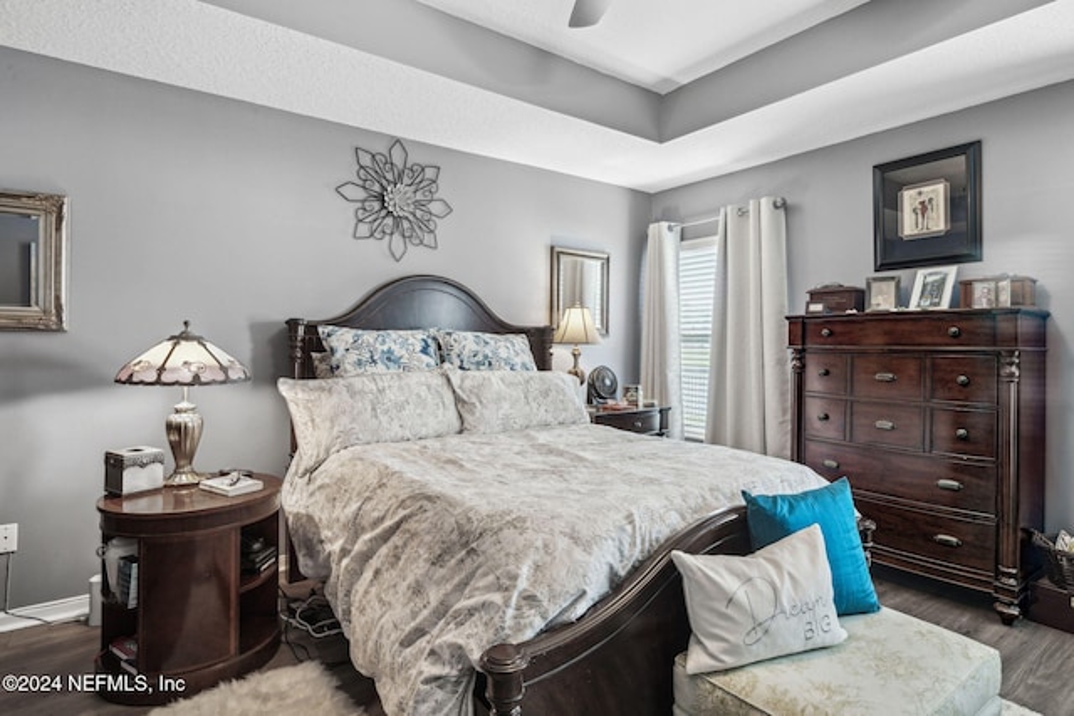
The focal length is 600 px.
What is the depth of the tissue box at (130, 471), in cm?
220.9
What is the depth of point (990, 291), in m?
2.854
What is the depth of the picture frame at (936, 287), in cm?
313.3
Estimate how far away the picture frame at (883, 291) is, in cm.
336.6
